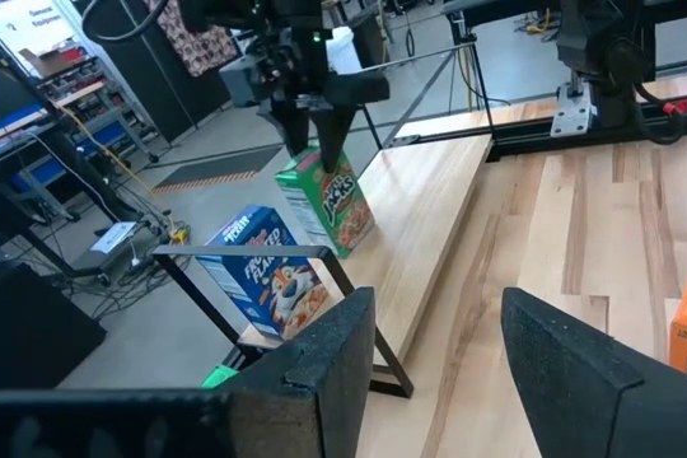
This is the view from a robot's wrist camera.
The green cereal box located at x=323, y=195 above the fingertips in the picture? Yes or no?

yes

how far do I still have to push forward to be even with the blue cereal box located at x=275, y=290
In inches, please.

9.9 in

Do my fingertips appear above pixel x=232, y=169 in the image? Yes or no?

no

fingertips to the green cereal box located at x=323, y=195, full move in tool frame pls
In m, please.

left by 0.097 m, down by 0.061 m, forward by 0.346 m

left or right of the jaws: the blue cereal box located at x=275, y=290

left

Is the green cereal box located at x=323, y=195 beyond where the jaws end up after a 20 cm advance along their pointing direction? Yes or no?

yes

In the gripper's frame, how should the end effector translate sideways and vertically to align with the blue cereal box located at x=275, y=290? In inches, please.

left by 5.1 in, down by 5.1 in

